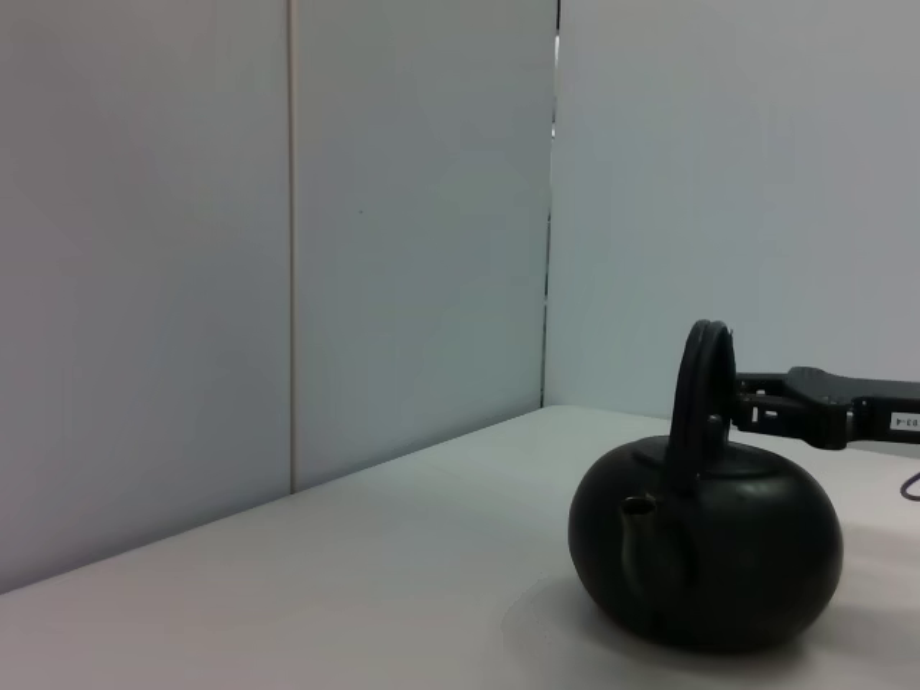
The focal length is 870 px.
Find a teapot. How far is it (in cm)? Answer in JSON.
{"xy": [703, 562], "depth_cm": 39.6}
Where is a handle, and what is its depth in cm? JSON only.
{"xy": [700, 387], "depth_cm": 41.1}
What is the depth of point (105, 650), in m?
0.421
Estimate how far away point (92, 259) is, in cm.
50.2
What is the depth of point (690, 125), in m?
0.863
